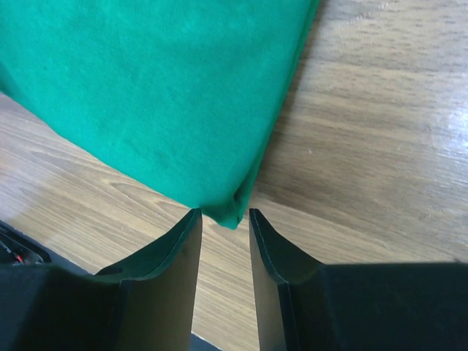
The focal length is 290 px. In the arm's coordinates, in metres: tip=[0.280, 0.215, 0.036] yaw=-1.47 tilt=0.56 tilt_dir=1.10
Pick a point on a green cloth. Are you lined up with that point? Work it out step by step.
Green cloth: at (170, 88)
Where the gripper would land: (224, 215)
Gap right in the image ≈ -0.026 m
Gap up in the image ≈ 0.062 m
Image right, in the arm's axes = (cos(yaw), sin(yaw)) = (cos(-1.47), sin(-1.47)) = (0.101, -0.995)
Image up, in the arm's axes = (-sin(yaw), cos(yaw)) = (0.995, 0.101)
Move = gap right * image right + gap up * image up = -0.026 * (0.101, -0.995) + 0.062 * (0.995, 0.101) = (0.059, 0.032) m
New position = tip + move = (0.280, 0.215) + (0.059, 0.032) = (0.339, 0.247) m
Distance to move = sqrt(0.059^2 + 0.032^2) = 0.067 m
Lined up (within 0.02 m)? 0.067 >= 0.02, so no
